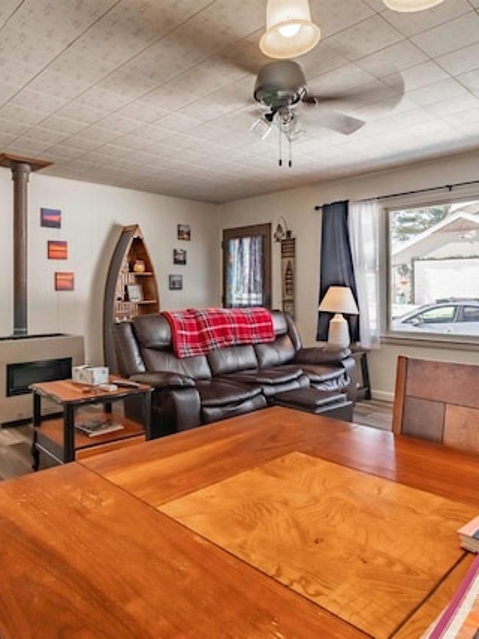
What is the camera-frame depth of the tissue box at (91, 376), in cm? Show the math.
Opposite edges: (72, 374), (109, 376)
Real size across the line of sight ≈ 25.2 cm
Apparent size = √((109 − 72)² + (376 − 374)²) = 37 px
Focal length ≈ 470 px
Distance = focal length × real size / apparent size = 470 × 25.2 / 37 = 320.1 cm
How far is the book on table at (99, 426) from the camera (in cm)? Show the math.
Opposite edges: (75, 423), (123, 428)
Real size across the line of sight ≈ 32.6 cm
Apparent size = √((123 − 75)² + (428 − 423)²) = 48 px
Distance = focal length × real size / apparent size = 470 × 32.6 / 48 = 319.2 cm
